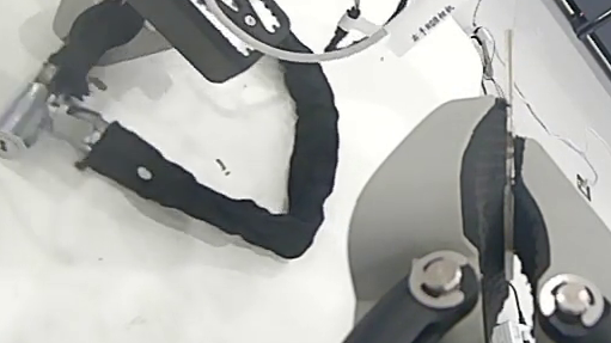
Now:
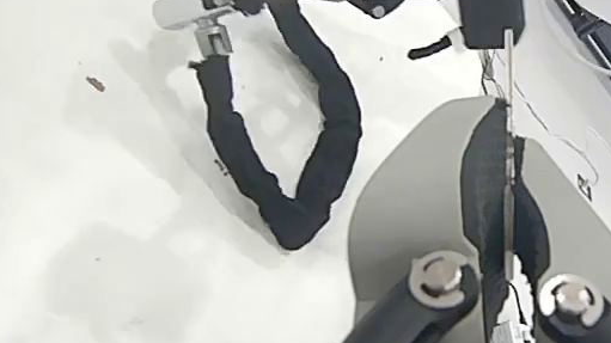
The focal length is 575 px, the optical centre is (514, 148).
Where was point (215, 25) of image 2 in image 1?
moved
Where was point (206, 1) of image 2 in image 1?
moved
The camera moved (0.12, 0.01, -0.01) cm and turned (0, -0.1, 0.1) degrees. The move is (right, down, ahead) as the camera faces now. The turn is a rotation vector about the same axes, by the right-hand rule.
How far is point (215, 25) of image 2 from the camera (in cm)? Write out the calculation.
Same point in image 1: it moved, so can't triangulate
Estimated depth ≈ 32.7 cm
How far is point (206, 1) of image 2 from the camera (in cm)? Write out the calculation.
Same point in image 1: it moved, so can't triangulate
Estimated depth ≈ 31.9 cm
